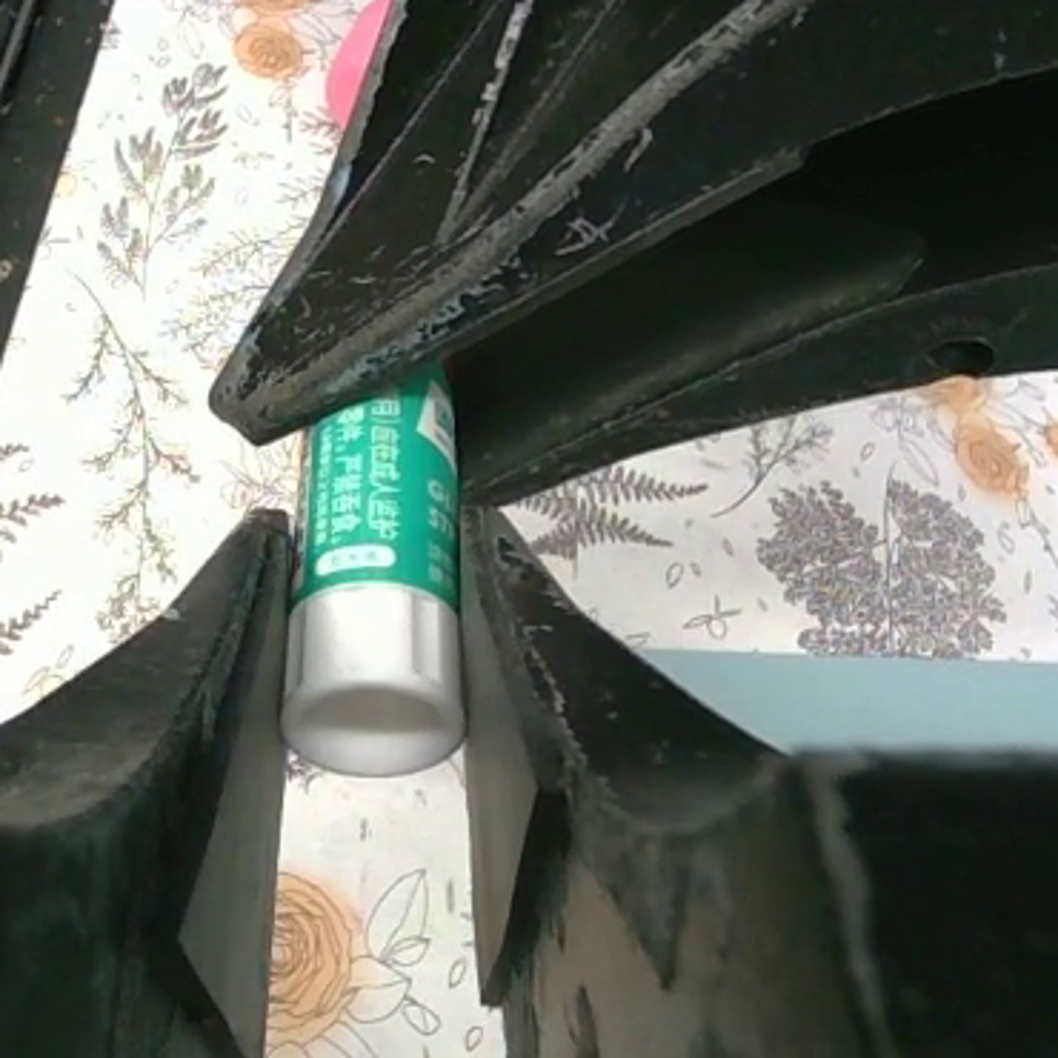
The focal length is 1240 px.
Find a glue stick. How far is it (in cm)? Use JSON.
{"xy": [373, 636], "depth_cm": 12.5}
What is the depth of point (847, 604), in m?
0.41
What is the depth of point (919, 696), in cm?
39.4
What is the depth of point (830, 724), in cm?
38.1
